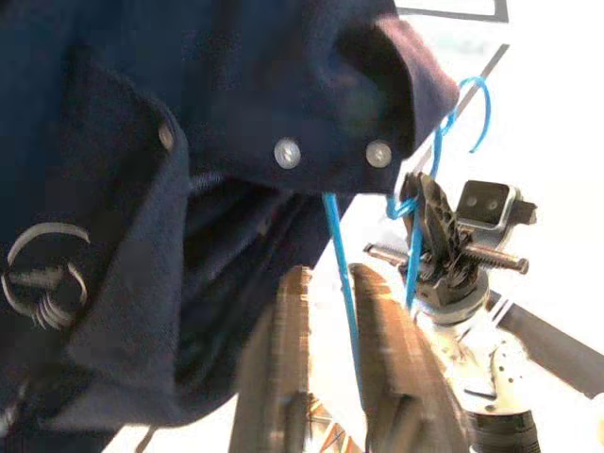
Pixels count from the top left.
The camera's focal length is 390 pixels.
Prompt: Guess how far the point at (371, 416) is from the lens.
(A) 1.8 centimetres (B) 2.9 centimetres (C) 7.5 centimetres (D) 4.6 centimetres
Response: (C)

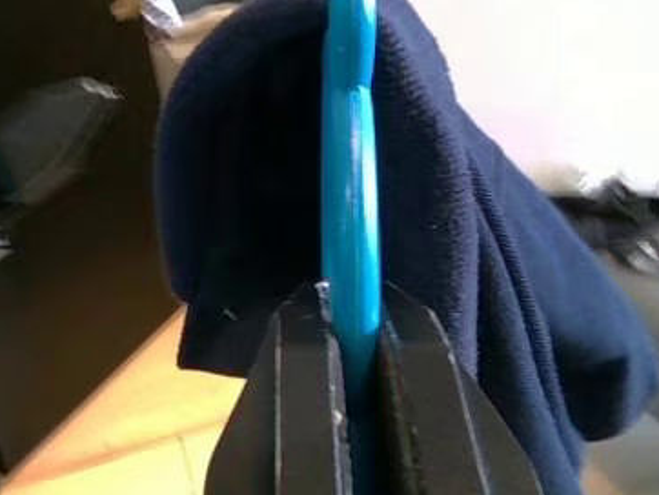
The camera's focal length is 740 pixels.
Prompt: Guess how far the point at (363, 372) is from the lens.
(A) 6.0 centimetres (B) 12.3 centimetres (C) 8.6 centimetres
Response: (C)

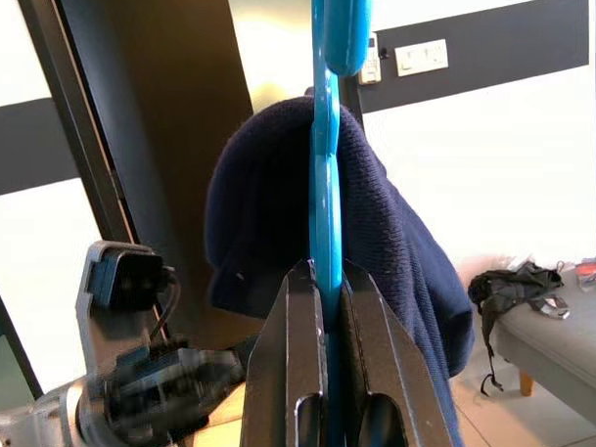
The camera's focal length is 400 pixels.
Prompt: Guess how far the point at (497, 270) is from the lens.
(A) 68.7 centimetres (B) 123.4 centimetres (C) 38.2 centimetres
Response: (B)

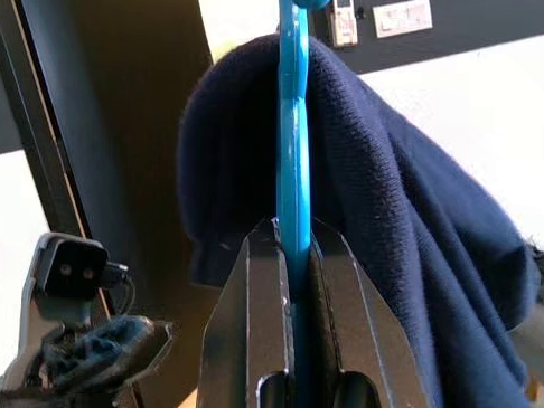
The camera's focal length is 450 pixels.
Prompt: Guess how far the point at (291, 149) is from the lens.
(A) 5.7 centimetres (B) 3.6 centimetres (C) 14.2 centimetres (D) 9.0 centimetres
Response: (D)

